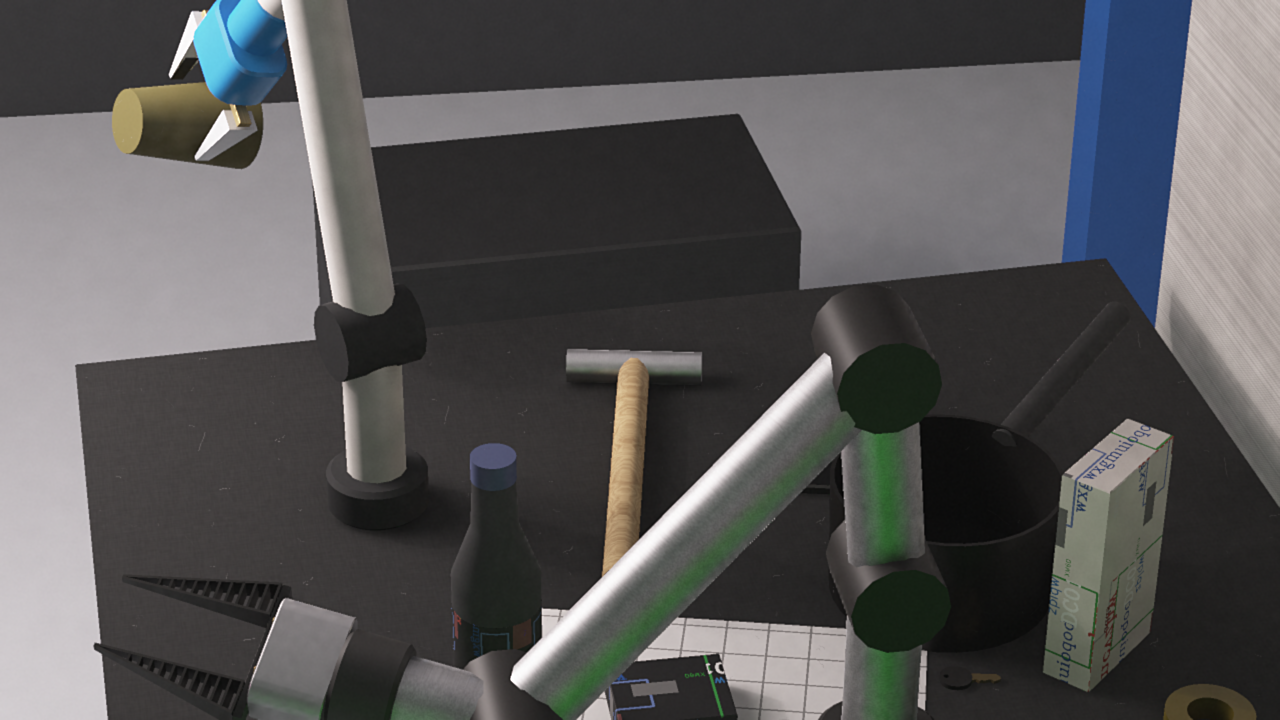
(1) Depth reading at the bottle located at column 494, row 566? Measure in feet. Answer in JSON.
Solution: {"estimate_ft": 6.3}
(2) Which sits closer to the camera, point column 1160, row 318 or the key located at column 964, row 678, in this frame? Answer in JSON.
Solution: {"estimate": "key located at column 964, row 678"}
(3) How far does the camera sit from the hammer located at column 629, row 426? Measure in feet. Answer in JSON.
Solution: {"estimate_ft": 7.6}
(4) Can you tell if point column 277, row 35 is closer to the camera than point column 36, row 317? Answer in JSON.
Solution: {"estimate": true}
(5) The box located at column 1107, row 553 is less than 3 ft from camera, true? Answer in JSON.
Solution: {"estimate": false}
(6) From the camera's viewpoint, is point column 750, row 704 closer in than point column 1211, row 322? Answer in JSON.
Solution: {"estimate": true}
